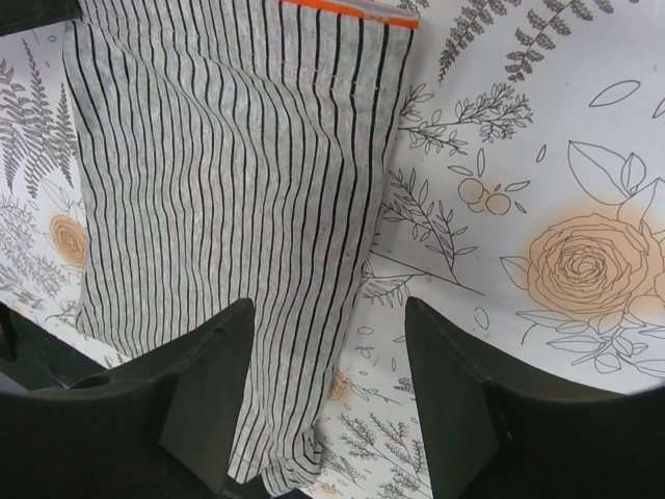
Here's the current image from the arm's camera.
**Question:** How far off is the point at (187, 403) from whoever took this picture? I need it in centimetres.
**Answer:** 8.1

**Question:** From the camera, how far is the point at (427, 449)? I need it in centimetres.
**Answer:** 11.3

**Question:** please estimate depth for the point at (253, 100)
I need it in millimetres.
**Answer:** 165

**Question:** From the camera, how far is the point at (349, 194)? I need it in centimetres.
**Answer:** 16.6

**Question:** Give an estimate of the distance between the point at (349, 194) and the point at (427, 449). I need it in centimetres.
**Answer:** 9.7

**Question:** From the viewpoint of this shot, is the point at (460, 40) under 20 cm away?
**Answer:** Yes

